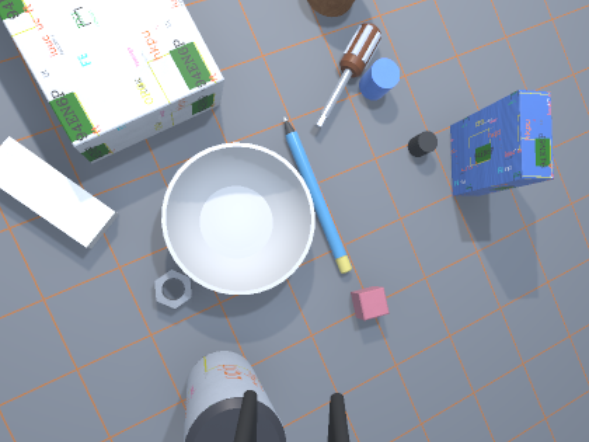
Check whether the bowl at <237, 218> lies at a greater depth than the box at <91, 18>.

yes

Quick one: the can at <220, 420> nearer the lens than the cube at <369, 302>?

yes

How far into the scene is the surface at <110, 31>, counting from the camera? Tell me briefly.

The surface at <110, 31> sits about 310 mm away.

How far do you reckon the can at <220, 420> is from the nut at <164, 298>? Tell me briefly.

Straight line: 136 mm.

please estimate depth for the pen at <317, 197>
Tell me briefly.

It's 377 mm away.

depth from camera for the nut at <164, 298>
Tell me briefly.

Maybe 342 mm.

How far back from the lens is the block at <48, 192>? Tell me briefly.

Approximately 328 mm.

Along the viewing direction, how far away is the surface at <91, 366>? Tell me briefly.

340 mm, roughly.

